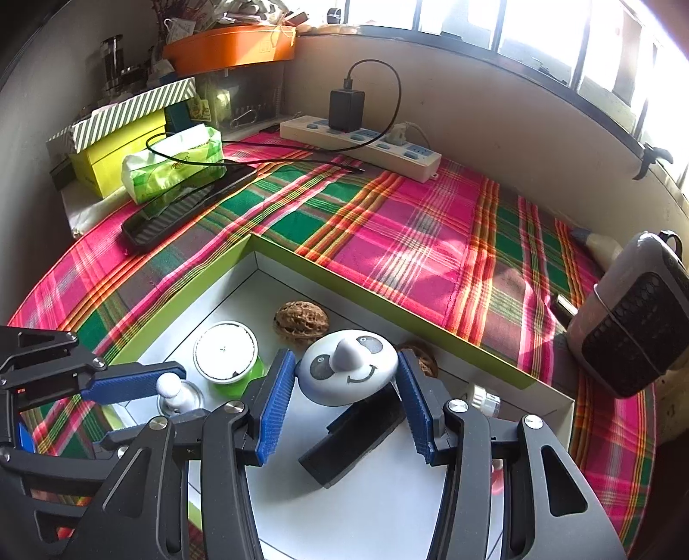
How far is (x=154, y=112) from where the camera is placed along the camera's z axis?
0.261 meters

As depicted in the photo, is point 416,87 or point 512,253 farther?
point 416,87

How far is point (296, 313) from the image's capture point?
0.457ft

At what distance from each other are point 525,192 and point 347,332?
0.423 metres

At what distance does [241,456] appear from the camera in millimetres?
63

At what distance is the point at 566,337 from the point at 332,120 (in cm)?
40.6

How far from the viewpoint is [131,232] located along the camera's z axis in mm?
201

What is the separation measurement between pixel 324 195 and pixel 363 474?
0.820 feet

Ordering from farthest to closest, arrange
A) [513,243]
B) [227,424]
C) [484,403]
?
[513,243], [484,403], [227,424]

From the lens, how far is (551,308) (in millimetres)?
198

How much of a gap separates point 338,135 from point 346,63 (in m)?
0.191

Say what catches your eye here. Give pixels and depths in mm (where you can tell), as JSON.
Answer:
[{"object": "yellow box", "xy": [112, 159]}, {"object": "small white cap", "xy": [485, 399], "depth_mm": 116}, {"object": "white panda-face disc", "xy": [347, 366], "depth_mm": 101}]

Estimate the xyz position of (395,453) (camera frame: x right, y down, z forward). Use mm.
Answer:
(29, 88, 121)

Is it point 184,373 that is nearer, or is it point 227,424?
point 227,424

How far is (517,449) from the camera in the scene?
0.059 metres

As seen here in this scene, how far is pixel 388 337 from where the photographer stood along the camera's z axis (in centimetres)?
15.7

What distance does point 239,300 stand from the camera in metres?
0.174

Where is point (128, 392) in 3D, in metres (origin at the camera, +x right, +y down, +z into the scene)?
(-0.104, 0.050, 0.089)
